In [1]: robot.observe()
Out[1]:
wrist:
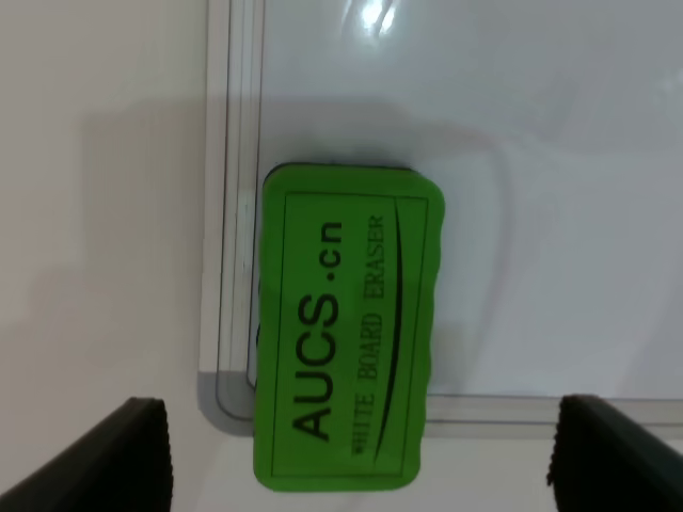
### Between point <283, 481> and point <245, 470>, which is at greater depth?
point <245, 470>

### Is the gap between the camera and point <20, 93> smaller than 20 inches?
yep

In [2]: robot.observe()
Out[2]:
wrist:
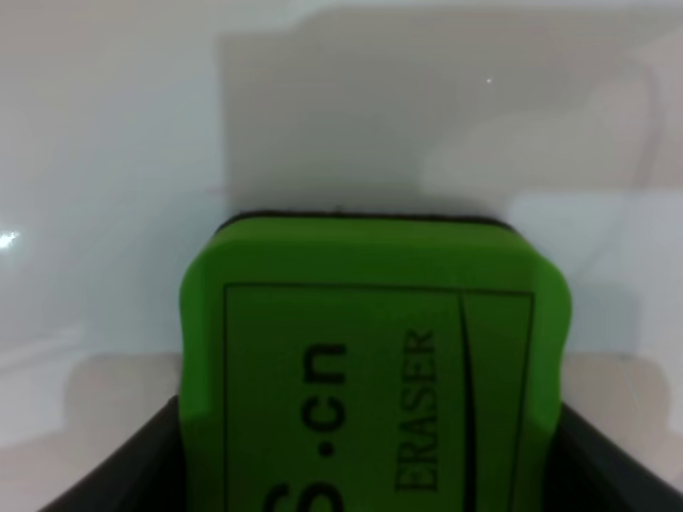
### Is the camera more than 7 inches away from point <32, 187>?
nope

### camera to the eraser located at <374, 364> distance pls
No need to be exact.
roughly 4 inches

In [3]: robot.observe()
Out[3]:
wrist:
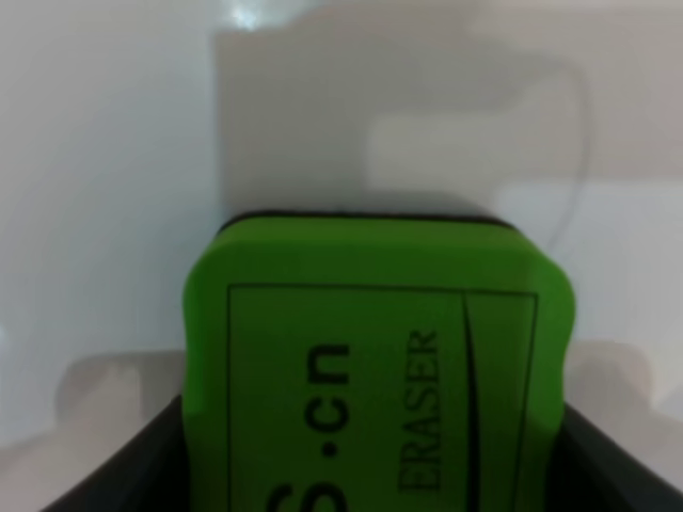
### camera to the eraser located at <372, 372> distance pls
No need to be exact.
roughly 4 inches

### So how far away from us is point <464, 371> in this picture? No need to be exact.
roughly 4 inches

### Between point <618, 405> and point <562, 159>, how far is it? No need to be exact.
roughly 2 inches

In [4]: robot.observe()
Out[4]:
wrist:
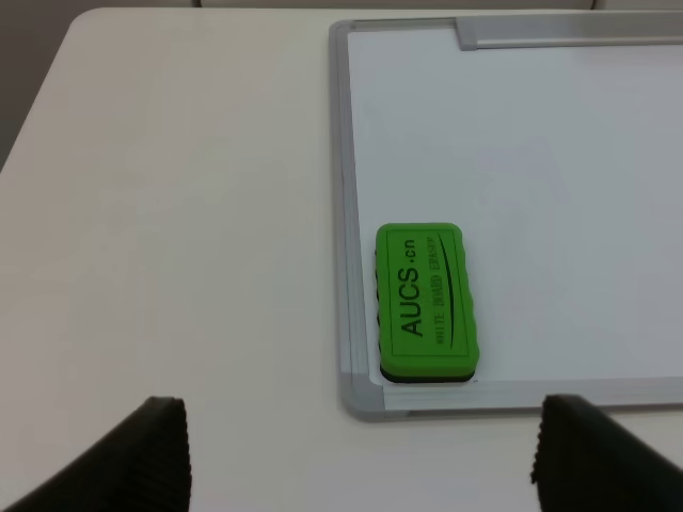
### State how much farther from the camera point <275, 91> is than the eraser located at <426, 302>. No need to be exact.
roughly 6 inches

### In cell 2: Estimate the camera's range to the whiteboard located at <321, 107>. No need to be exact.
roughly 4 inches

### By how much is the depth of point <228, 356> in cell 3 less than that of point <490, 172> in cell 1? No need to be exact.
5 inches

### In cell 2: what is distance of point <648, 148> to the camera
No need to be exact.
roughly 4 inches

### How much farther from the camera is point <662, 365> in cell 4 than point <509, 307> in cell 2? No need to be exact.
11 inches

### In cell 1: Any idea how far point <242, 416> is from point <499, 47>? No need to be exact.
roughly 6 inches

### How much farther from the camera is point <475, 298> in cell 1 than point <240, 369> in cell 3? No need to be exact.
6 inches

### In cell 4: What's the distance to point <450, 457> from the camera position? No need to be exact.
roughly 14 inches

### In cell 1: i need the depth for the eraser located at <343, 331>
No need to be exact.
roughly 8 inches

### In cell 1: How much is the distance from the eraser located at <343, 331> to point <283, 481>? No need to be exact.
roughly 2 inches

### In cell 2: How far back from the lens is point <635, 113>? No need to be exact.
roughly 4 inches

